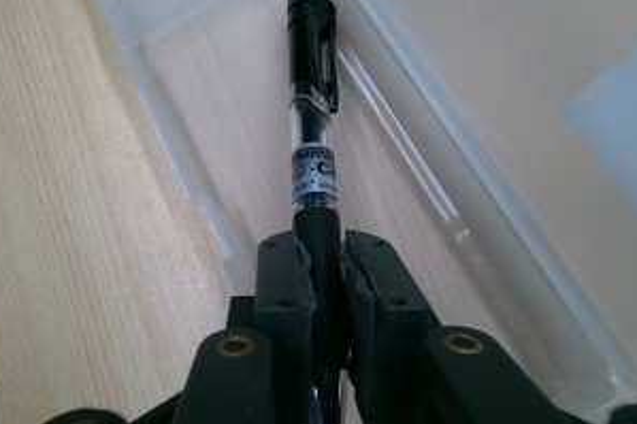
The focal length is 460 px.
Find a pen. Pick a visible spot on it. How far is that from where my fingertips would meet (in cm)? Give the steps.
Where the fingertips would meet: at (319, 263), depth ≈ 11.2 cm
Pen: at (309, 11), depth ≈ 14.1 cm
Forward = object depth - fingertip depth = 14.1 - 11.2 = 2.9 cm
Right of the fingertips ≈ 0.0 cm
Down from the fingertips ≈ -7.5 cm
Distance = √(forward² + right² + down²) = √(2.9² + 0.0² + (-7.5)²) = 8.0 cm
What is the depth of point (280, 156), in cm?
15.2
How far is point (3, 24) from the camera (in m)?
0.180
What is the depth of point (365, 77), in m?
0.154
